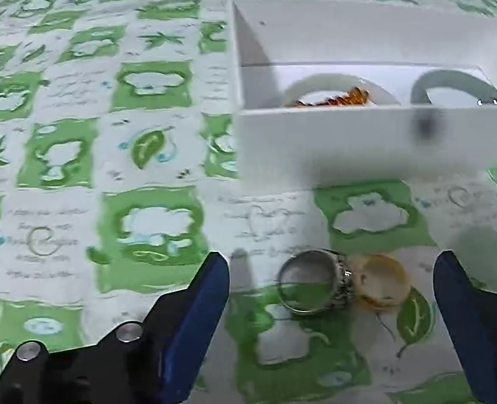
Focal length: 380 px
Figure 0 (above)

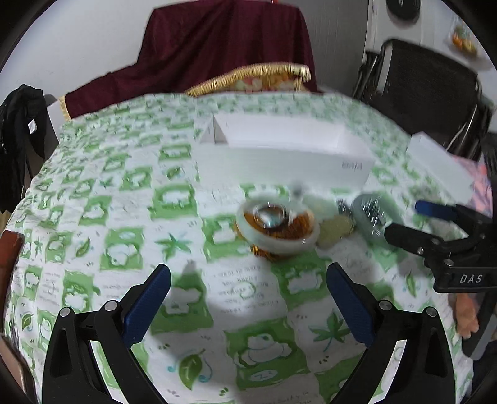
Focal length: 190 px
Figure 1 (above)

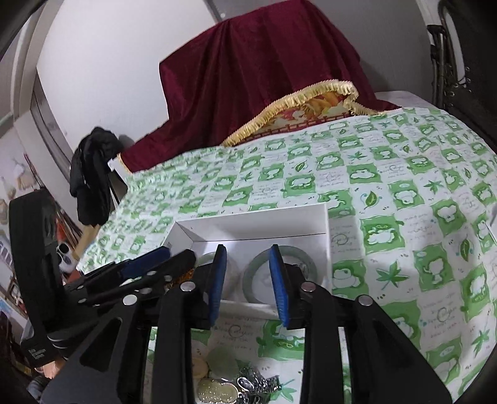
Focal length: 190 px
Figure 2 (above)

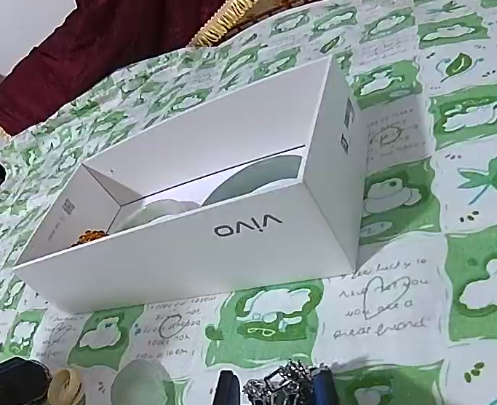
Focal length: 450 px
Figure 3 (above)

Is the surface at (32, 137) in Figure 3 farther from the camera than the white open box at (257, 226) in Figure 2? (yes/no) Yes.
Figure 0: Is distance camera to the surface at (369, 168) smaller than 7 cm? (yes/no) No.
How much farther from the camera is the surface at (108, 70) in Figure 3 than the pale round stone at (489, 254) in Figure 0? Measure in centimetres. 40.7 cm.
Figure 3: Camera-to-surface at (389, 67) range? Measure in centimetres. 25.4 cm.
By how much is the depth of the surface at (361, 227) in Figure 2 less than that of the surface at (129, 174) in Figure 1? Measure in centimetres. 3.2 cm.
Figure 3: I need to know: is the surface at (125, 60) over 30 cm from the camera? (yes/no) Yes.
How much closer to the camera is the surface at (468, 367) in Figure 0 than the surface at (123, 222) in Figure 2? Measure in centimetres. 34.8 cm.
